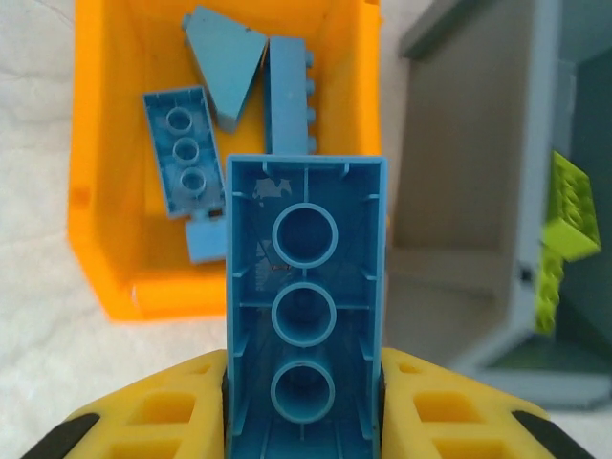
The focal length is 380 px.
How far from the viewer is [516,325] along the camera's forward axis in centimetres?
12.7

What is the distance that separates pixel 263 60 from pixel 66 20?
0.362 ft

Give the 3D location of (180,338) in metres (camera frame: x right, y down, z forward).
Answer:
(-0.068, 0.061, 0.212)

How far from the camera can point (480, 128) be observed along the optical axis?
0.523ft

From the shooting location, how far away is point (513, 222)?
130 millimetres

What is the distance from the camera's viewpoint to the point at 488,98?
0.16m

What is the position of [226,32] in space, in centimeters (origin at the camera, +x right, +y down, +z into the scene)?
(-3.8, -10.0, 18.8)

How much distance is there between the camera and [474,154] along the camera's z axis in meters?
0.16

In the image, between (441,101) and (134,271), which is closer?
(134,271)

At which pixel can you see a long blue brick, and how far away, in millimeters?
[304, 306], 86 millimeters

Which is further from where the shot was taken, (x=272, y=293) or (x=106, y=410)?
(x=272, y=293)

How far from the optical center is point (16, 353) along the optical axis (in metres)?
0.19

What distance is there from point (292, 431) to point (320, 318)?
0.084 feet

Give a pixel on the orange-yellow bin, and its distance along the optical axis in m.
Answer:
(96, 229), 0.135 m

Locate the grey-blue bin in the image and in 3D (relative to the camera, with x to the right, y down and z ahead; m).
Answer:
(469, 220), at (0.072, -0.004, 0.159)

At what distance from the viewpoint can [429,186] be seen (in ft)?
0.66

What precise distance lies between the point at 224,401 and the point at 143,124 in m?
0.16

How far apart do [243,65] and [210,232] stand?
8.6 cm

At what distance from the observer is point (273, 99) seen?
19.3 cm

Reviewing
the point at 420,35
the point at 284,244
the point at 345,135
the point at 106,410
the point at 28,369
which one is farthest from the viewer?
the point at 420,35
